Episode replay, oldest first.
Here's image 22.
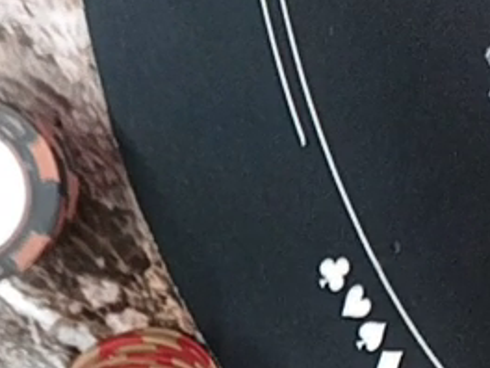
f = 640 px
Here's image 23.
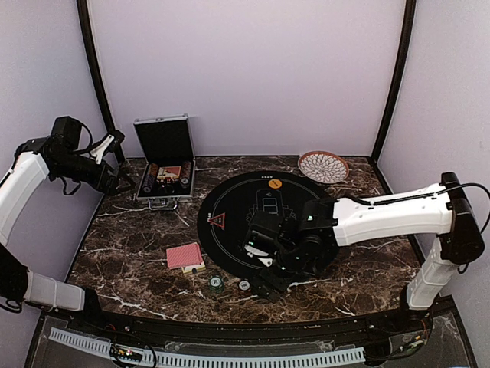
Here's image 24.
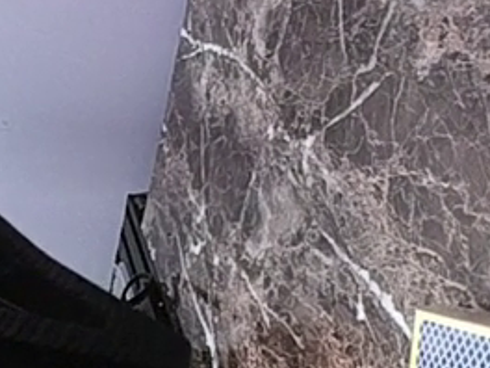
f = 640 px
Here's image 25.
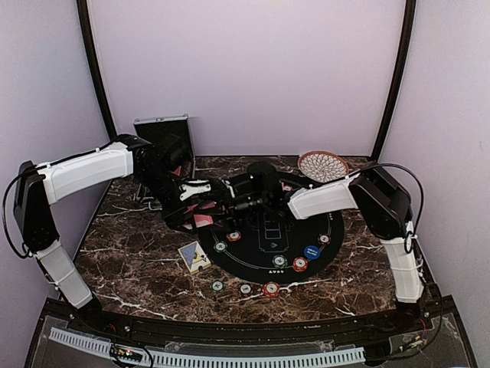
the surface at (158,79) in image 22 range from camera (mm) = 157
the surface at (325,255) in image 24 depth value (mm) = 296
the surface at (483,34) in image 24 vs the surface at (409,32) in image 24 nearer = surface at (483,34) in image 24
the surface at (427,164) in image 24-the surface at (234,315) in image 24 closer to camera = surface at (427,164) in image 24
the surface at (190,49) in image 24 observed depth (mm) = 481
